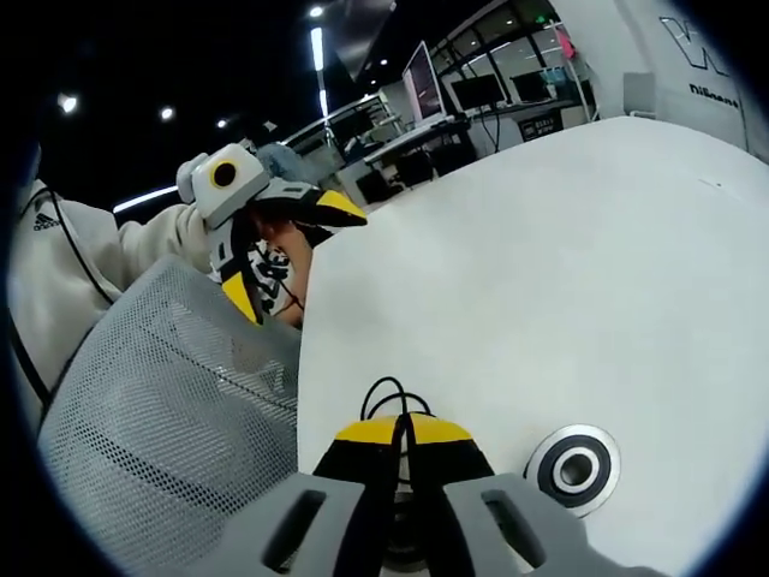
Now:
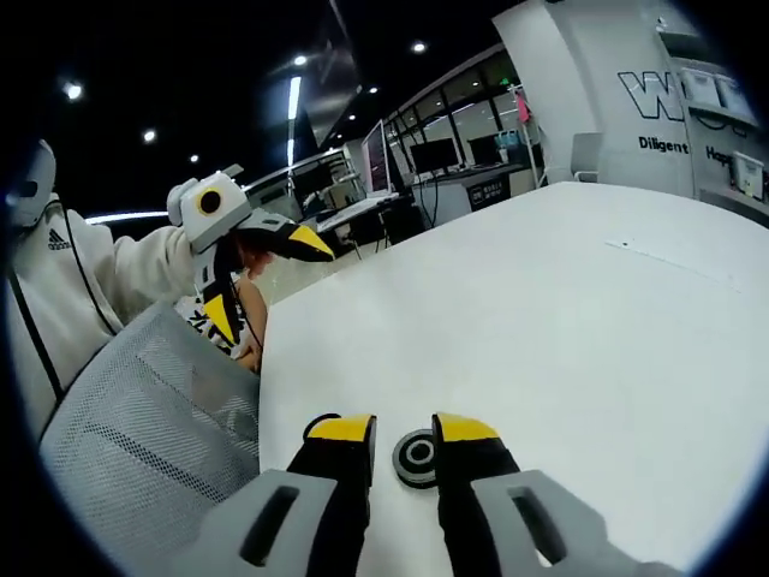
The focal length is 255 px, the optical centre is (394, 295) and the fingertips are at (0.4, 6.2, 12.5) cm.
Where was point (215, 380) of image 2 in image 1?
[247, 344]
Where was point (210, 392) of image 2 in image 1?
[244, 356]
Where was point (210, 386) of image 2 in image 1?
[242, 350]
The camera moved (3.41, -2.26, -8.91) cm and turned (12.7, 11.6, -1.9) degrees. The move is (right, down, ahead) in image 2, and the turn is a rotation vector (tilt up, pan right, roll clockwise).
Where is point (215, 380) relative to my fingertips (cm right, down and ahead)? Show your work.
Same point in image 1: (247, 344)
Lens distortion: too large to triangulate
Depth by eye ~ 25.3 cm
Right of the camera ~ -22.8 cm
Down from the camera ~ 10.9 cm
Offset = (right, down, depth) - fingertips = (-22.8, 10.9, 25.3) - (0.4, 6.2, 12.5) = (-23.2, 4.7, 12.8) cm
Is that point where the fingertips would close? no
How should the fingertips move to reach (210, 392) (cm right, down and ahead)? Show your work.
Same point in image 1: (244, 356)
Lens distortion: too large to triangulate
Depth by eye ~ 23.2 cm
Right of the camera ~ -22.2 cm
Down from the camera ~ 11.7 cm
Offset = (right, down, depth) - fingertips = (-22.2, 11.7, 23.2) - (0.4, 6.2, 12.5) = (-22.6, 5.5, 10.7) cm
Is that point where the fingertips would close? no
